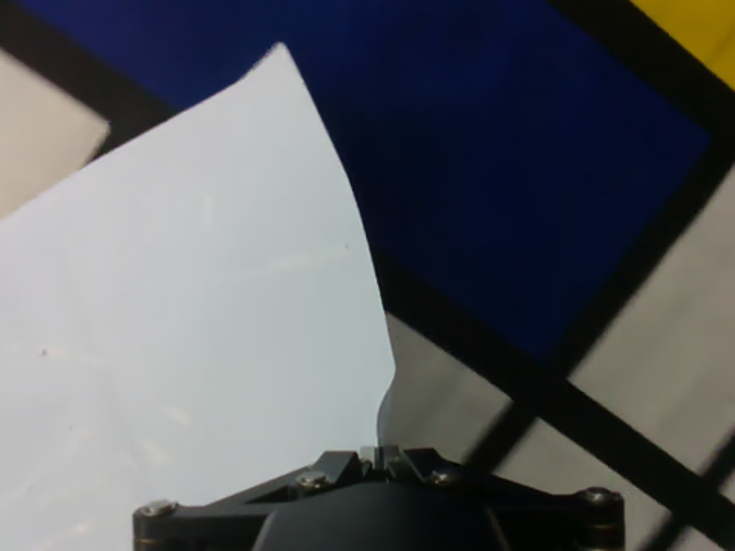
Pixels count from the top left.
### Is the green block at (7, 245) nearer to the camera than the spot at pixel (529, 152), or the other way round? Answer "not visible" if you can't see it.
not visible

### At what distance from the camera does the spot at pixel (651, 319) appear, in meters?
Approximately 0.391 m

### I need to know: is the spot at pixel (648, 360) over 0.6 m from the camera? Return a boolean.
False

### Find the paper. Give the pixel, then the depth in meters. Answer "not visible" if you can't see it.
(127, 352), 0.315 m

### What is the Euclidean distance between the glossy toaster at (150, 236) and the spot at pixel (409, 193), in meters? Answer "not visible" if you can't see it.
not visible

